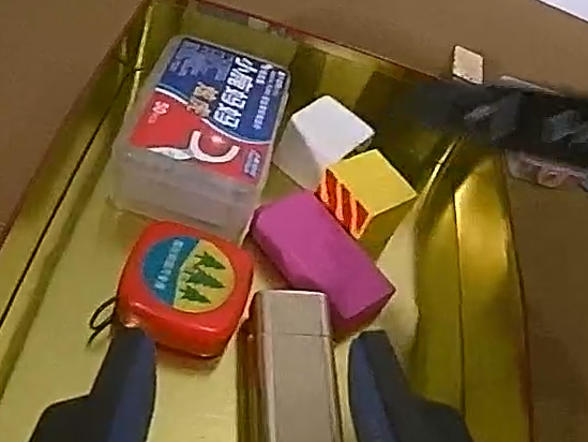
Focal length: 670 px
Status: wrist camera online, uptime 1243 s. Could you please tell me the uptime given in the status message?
The reported uptime is 1243 s.
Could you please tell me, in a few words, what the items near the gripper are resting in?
A shiny gold-coloured tray.
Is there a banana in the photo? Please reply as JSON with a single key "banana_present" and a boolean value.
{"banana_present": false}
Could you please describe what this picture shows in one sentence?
A gripper reaches over several small items, including a clear plastic box with a blue and red label, a red tape measure, a metallic lighter-like object and some coloured blocks.
How wide does the white cube near column 326, row 136 measure? [inches] Tell me briefly.
About 1.2 inches.
